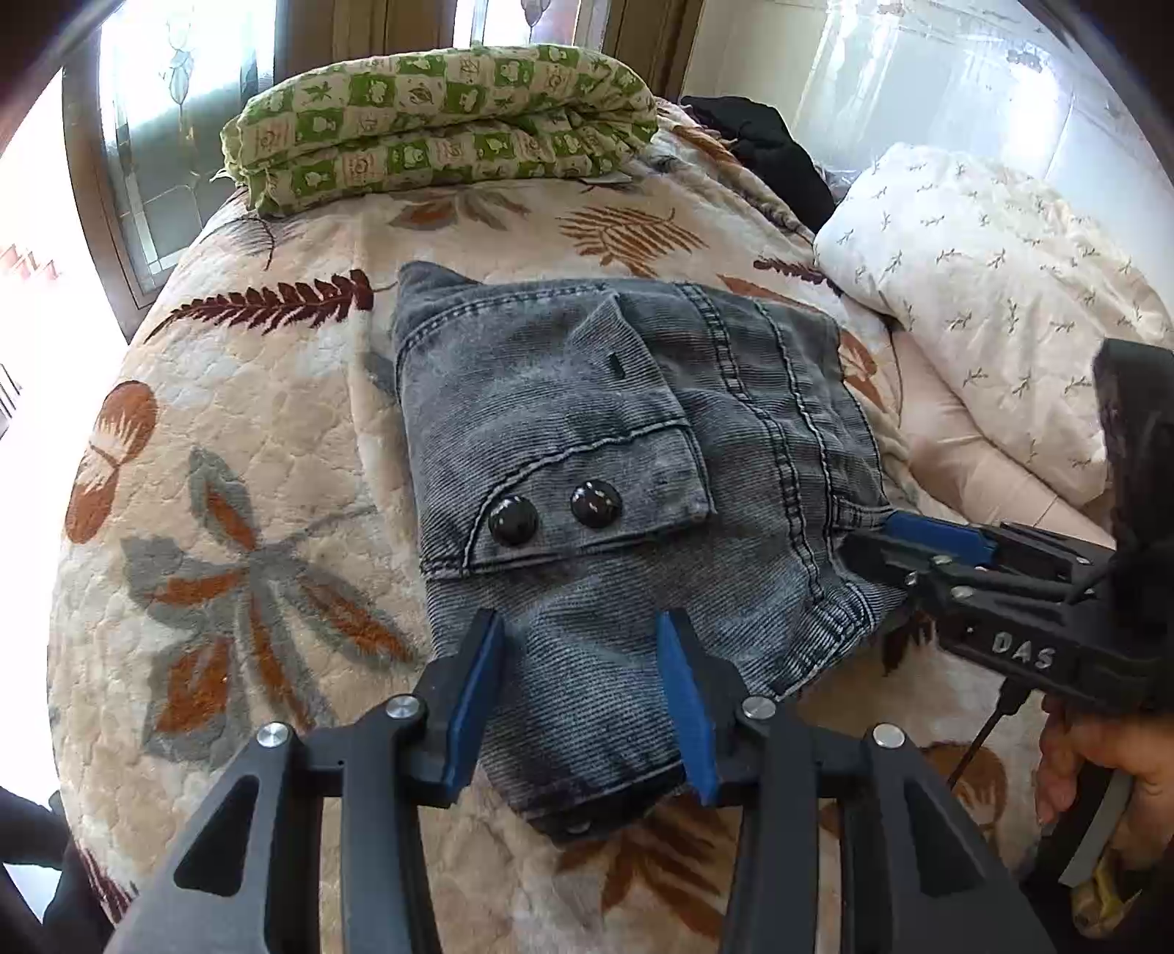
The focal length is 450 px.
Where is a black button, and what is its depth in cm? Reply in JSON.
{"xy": [596, 505], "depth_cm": 12.4}
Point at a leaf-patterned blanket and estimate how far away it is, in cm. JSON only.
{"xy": [238, 581], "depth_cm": 14.4}
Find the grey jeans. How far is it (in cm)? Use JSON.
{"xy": [711, 405], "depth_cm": 15.4}
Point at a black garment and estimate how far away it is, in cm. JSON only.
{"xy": [768, 150], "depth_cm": 40.9}
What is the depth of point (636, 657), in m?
0.12
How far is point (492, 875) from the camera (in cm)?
10.9
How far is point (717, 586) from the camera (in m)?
0.13
